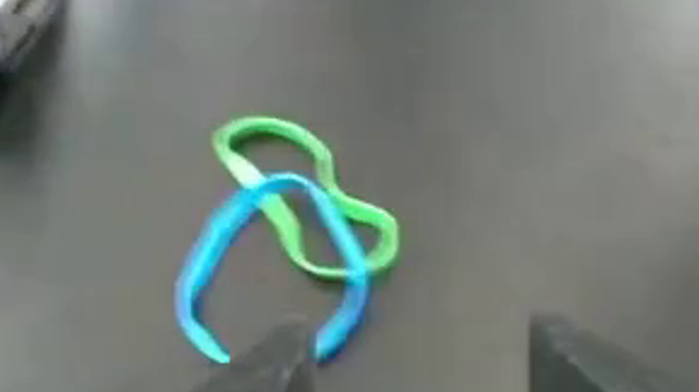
For this image, is point x=250, y=175 less than 20 cm away from the camera?
No.
How far does the camera sit from point x=20, y=296?
Point x=20, y=296 sits about 24.9 cm away.
What's the depth to point x=426, y=235?
Estimated at 24.6 cm.
Estimate how far point x=252, y=61 lies from point x=20, y=296 in the physical scene.
Roughly 11.3 cm.
depth check: point x=513, y=339 vs point x=252, y=61, which is farther
Probably point x=252, y=61.
Let me check the distance from point x=250, y=175 to point x=513, y=339.
~9.9 cm
What distance is point x=221, y=284 from the camera at?
I'd estimate 24.4 cm.
What depth would a depth sensor at the camera report for point x=390, y=269?
Approximately 24.1 cm.
